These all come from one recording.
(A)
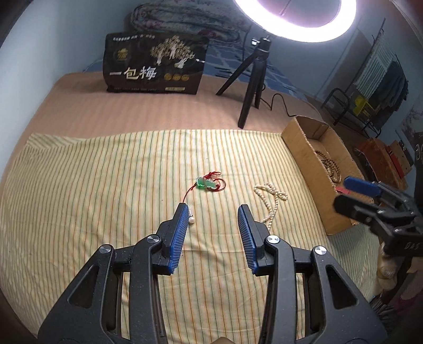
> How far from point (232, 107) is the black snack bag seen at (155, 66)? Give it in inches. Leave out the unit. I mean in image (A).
8.3
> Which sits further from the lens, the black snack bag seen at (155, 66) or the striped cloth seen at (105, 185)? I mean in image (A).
black snack bag
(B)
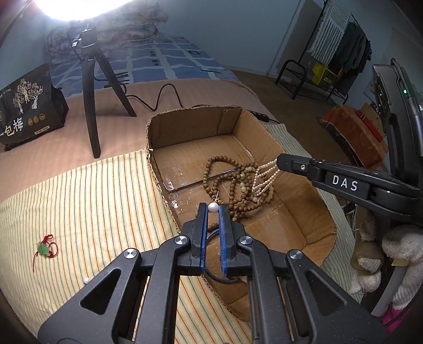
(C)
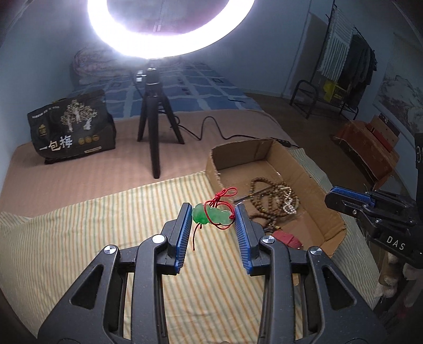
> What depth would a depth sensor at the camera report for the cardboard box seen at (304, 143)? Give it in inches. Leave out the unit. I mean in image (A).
10.9
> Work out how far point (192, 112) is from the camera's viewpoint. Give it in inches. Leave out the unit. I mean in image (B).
9.1
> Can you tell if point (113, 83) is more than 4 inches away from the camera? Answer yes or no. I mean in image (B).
Yes.
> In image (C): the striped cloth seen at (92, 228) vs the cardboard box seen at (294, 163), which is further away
cardboard box
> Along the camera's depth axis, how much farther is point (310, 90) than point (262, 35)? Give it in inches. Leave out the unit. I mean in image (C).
21.1
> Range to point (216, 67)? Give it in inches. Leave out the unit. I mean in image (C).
56.2
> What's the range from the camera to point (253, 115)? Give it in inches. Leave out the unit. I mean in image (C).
22.2
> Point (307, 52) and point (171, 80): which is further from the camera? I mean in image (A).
point (307, 52)
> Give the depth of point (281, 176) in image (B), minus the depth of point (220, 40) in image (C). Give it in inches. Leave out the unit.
-38.8
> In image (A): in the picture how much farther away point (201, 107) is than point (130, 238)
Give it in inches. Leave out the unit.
7.4
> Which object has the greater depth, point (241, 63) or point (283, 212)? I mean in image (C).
point (241, 63)
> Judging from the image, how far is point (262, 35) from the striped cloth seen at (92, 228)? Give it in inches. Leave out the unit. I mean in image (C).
77.0
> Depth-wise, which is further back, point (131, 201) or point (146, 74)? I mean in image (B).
point (146, 74)
